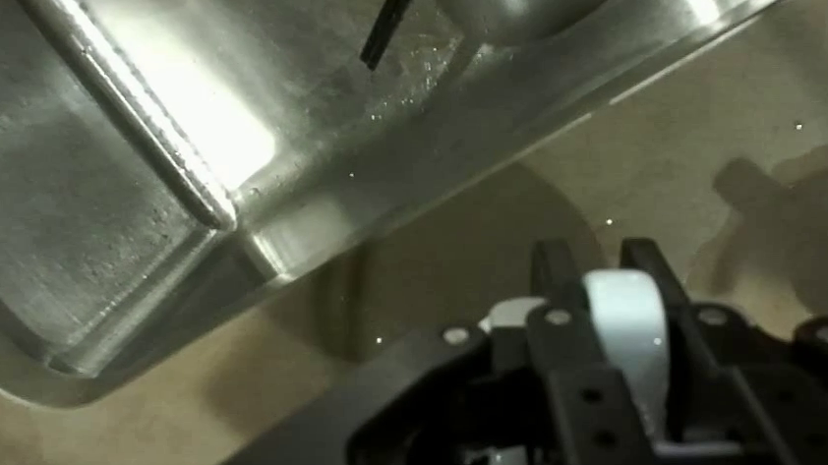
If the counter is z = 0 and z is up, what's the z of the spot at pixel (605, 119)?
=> The spot at pixel (605, 119) is 0.0 cm above the counter.
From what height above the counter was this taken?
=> The lens's height over the counter is 21.5 cm.
